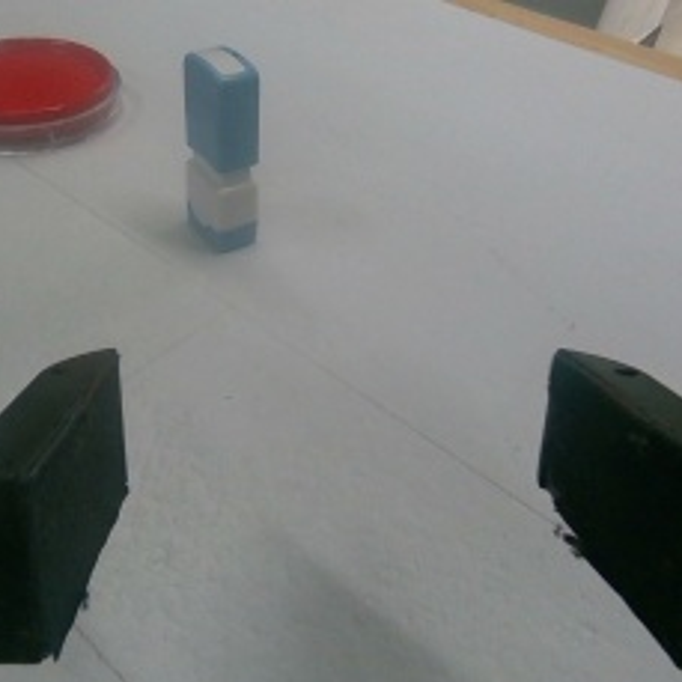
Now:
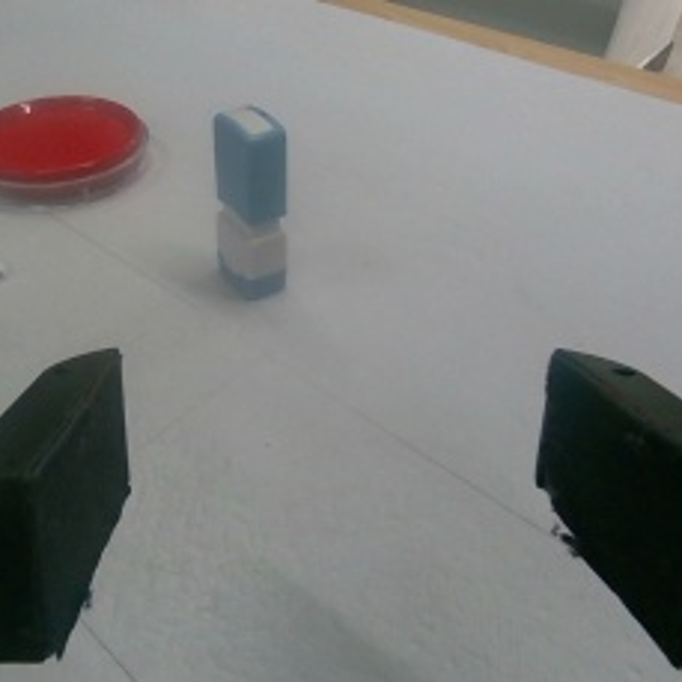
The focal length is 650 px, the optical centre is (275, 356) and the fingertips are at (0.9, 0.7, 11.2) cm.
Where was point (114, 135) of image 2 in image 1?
[84, 80]
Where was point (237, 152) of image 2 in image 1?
[207, 94]
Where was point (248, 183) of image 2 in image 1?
[218, 127]
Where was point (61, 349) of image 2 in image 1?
[20, 298]
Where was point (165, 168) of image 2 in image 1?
[136, 116]
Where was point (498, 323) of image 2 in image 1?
[475, 286]
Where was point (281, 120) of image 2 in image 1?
[254, 62]
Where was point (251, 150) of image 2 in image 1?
[222, 92]
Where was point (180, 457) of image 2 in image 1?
[138, 408]
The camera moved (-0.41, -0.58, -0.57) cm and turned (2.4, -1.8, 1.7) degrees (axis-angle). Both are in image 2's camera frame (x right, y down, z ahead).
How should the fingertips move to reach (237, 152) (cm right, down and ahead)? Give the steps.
Match in image 1: (207, 94)
Lens distortion: small, but there's too little parallax to triangulate reliably
Depth ≈ 19.4 cm
Right of the camera = (x - centre x) * depth / focal length = (237 - 275) * 19.4 / 650 = -1.1 cm
Down from the camera = (y - centre y) * depth / focal length = (152 - 356) * 19.4 / 650 = -6.1 cm
From the fingertips = (right, down, depth) - fingertips = (-1.1, -6.1, 19.4) - (0.9, 0.7, 11.2) = (-2.0, -6.8, 8.2) cm
Between the fingers? no
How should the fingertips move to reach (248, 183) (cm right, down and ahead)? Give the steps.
Match in image 1: (218, 127)
Lens distortion: small
Corrected for the turn = (218, 127) rotated by (-2.4, 1.8, -1.7) degrees = (233, 159)
Disparity in y = 159 - 183 = -24 px
Pixels from centre = 159 - 356 = -197 px
Depth = (focal length * move down - pixels from centre * move ahead) / disparity = (650 * (-0.58) - (-197) * (-0.57)) / (-24) = (-377 - 112.29) / (-24) = -489.29 / (-24) = 20.4 cm
Right of the camera = (x - centre x) * depth / focal length = (248 - 275) * 20.4 / 650 = -0.8 cm
Down from the camera = (y - centre y) * depth / focal length = (183 - 356) * 20.4 / 650 = -5.4 cm
From the fingertips = (right, down, depth) - fingertips = (-0.8, -5.4, 20.4) - (0.9, 0.7, 11.2) = (-1.7, -6.1, 9.2) cm
Between the fingers? no
